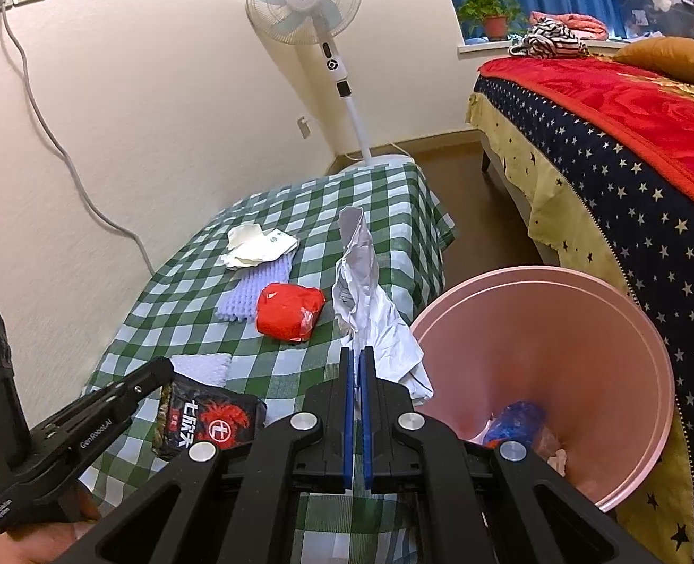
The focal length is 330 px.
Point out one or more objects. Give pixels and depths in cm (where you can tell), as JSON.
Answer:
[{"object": "pink bin", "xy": [663, 371]}, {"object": "crumpled white paper", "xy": [364, 296], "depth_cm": 14.6}]

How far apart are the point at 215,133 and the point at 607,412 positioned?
3.203ft

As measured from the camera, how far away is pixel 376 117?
1.448 meters

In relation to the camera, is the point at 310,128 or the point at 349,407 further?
the point at 310,128

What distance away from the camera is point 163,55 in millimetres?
554

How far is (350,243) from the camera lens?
0.495 ft

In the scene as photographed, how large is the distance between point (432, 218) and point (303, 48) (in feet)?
4.197

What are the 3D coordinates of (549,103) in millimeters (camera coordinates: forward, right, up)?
(360, 298, 263)

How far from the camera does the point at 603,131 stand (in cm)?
23.8

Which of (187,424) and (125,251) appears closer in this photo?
(187,424)

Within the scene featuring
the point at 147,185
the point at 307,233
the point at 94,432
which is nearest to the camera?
the point at 94,432

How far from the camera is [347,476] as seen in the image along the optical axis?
0.217 ft

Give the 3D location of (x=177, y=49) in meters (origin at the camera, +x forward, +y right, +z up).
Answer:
(0.593, -0.441, 0.593)

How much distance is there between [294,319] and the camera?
0.315 meters

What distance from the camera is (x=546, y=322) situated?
1.005ft

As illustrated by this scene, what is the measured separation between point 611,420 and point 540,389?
13.0 centimetres

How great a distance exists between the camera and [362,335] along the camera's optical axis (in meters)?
0.137

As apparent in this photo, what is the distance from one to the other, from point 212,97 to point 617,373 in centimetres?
101.7
